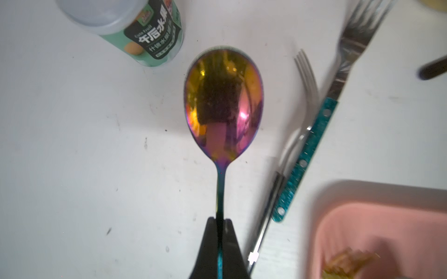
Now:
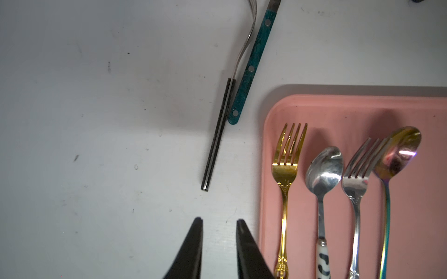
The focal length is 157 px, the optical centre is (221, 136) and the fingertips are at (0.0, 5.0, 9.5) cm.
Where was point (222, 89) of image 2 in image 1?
[266, 180]
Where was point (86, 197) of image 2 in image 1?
[116, 271]
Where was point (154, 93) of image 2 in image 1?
[191, 175]
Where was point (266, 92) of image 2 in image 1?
[319, 187]
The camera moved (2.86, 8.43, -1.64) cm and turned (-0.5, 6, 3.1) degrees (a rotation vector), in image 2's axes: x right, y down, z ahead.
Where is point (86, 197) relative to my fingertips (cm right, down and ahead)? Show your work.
Same point in image 1: (116, 271)
Lens distortion: small
With the camera's turn undone = (116, 271) rotated by (0.5, -6, -3.1) degrees = (100, 285)
Disparity in y = 285 − 197 = 88 px
Pixels from centre = 285 − 136 = 149 px
Depth = (focal length × move down − pixels from centre × move ahead) / disparity = (157 × 8.43 − 149 × (-1.64)) / 88 = (1323.51 − (-244.36)) / 88 = 1567.87 / 88 = 17.8 cm
Right of the camera ≈ -15.3 cm
Down from the camera ≈ 6.5 cm
Offset = (right, down, depth) − fingertips = (-15.3, 6.5, 17.8) − (0.0, 5.0, 9.5) = (-15.3, 1.5, 8.3) cm
Between the fingers? no
